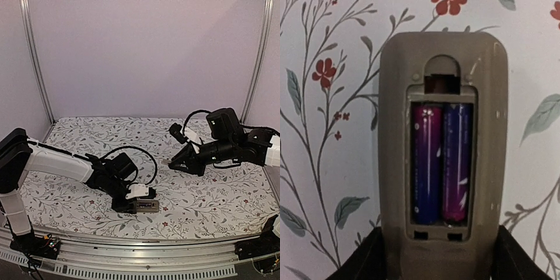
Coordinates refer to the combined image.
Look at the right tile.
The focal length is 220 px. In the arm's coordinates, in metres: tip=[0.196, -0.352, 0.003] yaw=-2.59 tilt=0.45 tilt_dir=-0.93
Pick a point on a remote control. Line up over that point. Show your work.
Remote control: pixel (439, 66)
Where the gripper would land: (438, 236)
Offset right in the image ≈ 0.001 m
Offset up in the image ≈ 0.072 m
Image right, in the arm's axes = (cos(yaw), sin(yaw)) = (cos(-2.59), sin(-2.59)) = (-0.852, -0.524)
Image up, in the arm's axes = (-sin(yaw), cos(yaw)) = (0.524, -0.852)
Move = offset right * image right + offset up * image up = 0.001 * (-0.852, -0.524) + 0.072 * (0.524, -0.852) = (0.037, -0.062) m
Goal = tip + move = (0.196, -0.352) + (0.037, -0.062) = (0.233, -0.414) m
Length of the move = sqrt(0.037^2 + (-0.062)^2) = 0.072 m
Lined up before the move (within 0.02 m)? 0.072 >= 0.02, so no
